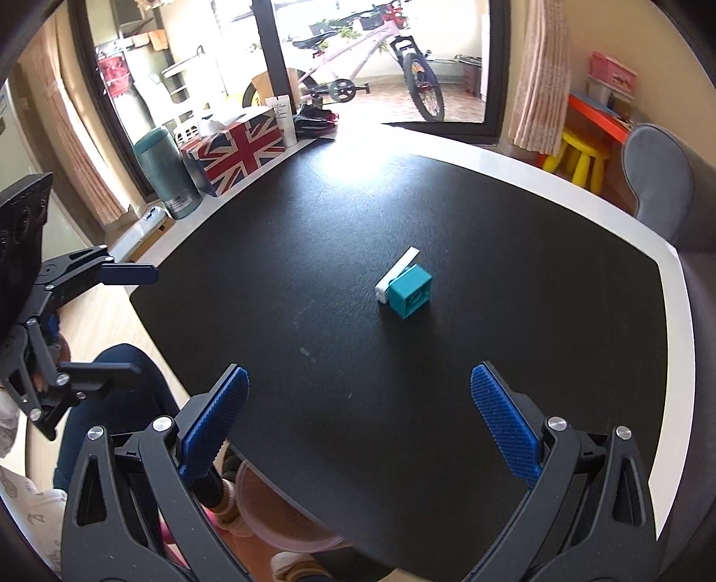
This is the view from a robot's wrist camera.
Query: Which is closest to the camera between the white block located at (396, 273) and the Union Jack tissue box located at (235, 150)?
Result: white block
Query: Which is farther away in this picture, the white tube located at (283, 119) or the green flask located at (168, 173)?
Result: white tube
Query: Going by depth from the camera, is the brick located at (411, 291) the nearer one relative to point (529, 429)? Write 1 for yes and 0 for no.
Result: 0
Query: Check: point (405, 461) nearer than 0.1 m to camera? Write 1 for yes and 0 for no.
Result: 0
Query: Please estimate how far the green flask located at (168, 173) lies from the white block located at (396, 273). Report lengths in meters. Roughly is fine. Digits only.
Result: 0.38
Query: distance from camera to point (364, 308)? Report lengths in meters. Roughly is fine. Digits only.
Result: 0.24
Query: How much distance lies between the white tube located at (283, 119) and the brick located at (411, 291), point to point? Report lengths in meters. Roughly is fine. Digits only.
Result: 0.43
